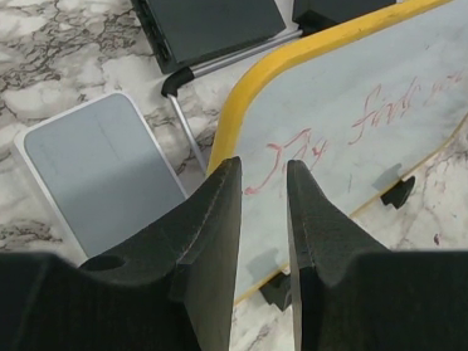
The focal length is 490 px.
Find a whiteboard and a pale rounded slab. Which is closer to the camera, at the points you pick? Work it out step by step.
Whiteboard: pixel (395, 98), depth ≈ 24.2 cm
Pale rounded slab: pixel (100, 179), depth ≈ 27.5 cm
Depths: 24.2 < 27.5
Closer to the camera: whiteboard
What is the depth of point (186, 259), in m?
0.077
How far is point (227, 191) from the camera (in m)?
0.120
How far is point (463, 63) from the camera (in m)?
0.289
